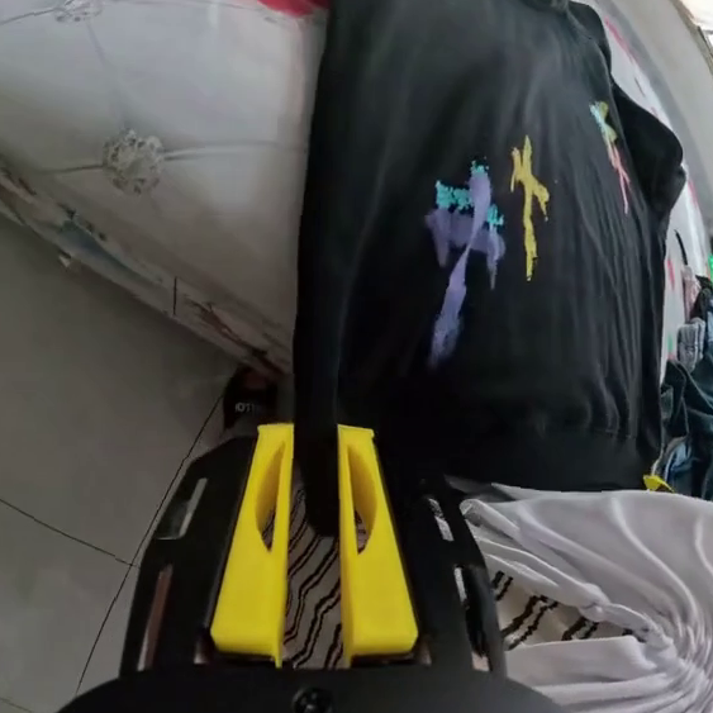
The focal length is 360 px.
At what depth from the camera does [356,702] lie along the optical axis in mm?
37

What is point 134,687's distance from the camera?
0.108 ft

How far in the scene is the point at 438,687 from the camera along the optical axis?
1.56 inches

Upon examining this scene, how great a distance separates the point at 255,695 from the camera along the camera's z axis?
0.036 m

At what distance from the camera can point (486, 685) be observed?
0.129ft

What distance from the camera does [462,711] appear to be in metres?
0.036

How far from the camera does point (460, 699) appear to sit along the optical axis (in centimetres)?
3.7

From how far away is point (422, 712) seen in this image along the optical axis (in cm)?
3.6
